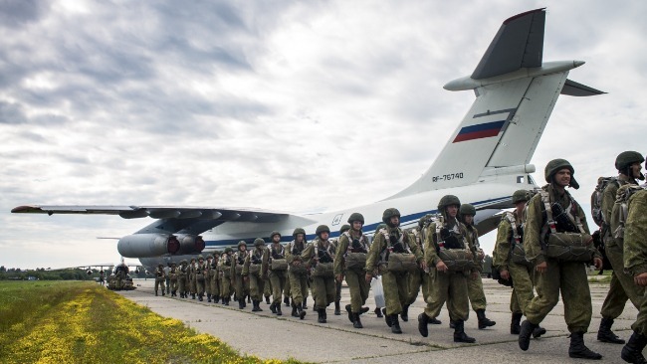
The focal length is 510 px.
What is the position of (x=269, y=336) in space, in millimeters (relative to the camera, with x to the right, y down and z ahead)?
(-793, 2262, 7465)

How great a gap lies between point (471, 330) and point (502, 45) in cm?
849

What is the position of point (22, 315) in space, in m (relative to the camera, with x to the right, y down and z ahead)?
(-6.81, 3.03, 11.55)

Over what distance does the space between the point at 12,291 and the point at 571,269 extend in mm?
29889

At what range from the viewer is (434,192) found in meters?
16.5

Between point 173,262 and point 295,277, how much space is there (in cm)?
1724

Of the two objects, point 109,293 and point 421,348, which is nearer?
point 421,348

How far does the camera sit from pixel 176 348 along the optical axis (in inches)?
244

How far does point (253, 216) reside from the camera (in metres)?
24.0

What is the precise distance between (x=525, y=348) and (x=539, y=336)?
1200mm

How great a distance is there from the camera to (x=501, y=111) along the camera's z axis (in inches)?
592

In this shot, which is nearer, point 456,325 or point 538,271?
point 538,271

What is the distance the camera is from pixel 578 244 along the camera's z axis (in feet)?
17.2

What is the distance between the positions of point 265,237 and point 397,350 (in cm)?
1958

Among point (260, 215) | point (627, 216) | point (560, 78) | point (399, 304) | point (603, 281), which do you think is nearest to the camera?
point (627, 216)

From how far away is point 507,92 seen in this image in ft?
48.9

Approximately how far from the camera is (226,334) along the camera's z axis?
7641 mm

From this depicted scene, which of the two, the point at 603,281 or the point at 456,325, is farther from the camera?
the point at 603,281

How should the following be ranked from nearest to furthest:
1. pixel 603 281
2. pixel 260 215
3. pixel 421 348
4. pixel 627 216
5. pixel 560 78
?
1. pixel 627 216
2. pixel 421 348
3. pixel 560 78
4. pixel 603 281
5. pixel 260 215

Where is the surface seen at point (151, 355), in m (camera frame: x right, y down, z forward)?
(-1.92, 1.94, 5.71)

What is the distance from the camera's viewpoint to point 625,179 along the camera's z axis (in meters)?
5.39

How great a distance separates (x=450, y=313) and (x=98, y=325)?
6148 millimetres

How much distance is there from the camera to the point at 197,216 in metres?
23.0
